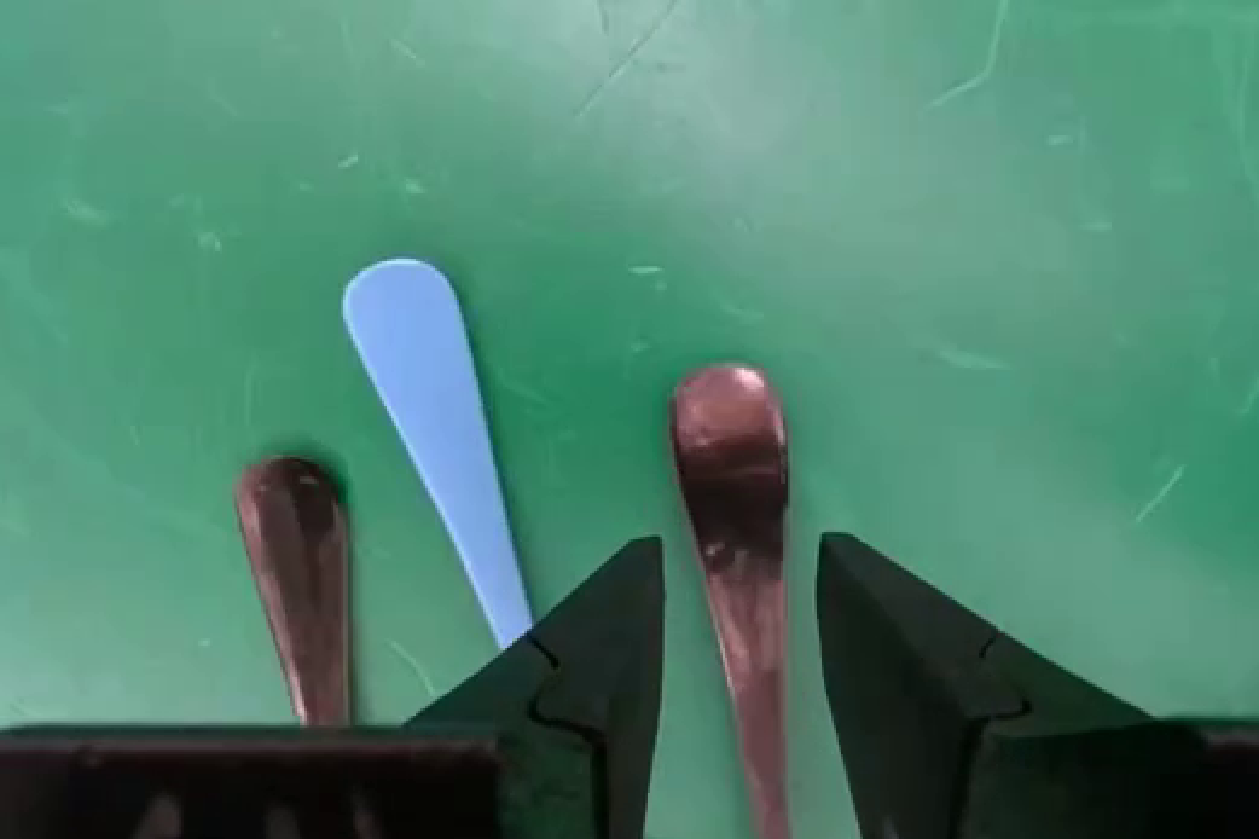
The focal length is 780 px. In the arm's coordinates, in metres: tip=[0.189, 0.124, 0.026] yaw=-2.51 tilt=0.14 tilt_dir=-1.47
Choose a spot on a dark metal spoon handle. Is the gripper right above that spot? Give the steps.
Dark metal spoon handle: pixel (733, 472)
Where the gripper would land: (696, 490)
Offset right in the image ~ 0.006 m
Offset up in the image ~ 0.003 m
Image right, in the arm's axes = (cos(yaw), sin(yaw)) = (cos(-2.51), sin(-2.51)) = (-0.807, -0.590)
Image up, in the arm's axes = (-sin(yaw), cos(yaw)) = (0.590, -0.807)
Move = offset right * image right + offset up * image up = 0.006 * (-0.807, -0.590) + 0.003 * (0.590, -0.807) = (-0.003, -0.006) m
Goal = tip + move = (0.189, 0.124) + (-0.003, -0.006) = (0.186, 0.118) m
Length of the move = sqrt((-0.003)**2 + (-0.006)**2) = 0.007 m
Lined up (within 0.02 m)? 0.007 < 0.02, so yes
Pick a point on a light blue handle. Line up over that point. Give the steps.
Light blue handle: pixel (431, 388)
Where the gripper would land: (696, 490)
Offset right in the image ~ -0.048 m
Offset up in the image ~ 0.019 m
Image right, in the arm's axes = (cos(yaw), sin(yaw)) = (cos(-2.51), sin(-2.51)) = (-0.807, -0.590)
Image up, in the arm's axes = (-sin(yaw), cos(yaw)) = (0.590, -0.807)
Move = offset right * image right + offset up * image up = -0.048 * (-0.807, -0.590) + 0.019 * (0.590, -0.807) = (0.050, 0.013) m
Goal = tip + move = (0.189, 0.124) + (0.050, 0.013) = (0.239, 0.137) m
Length of the move = sqrt(0.050**2 + 0.013**2) = 0.052 m
Lined up before the move (within 0.02 m)? 0.052 >= 0.02, so no
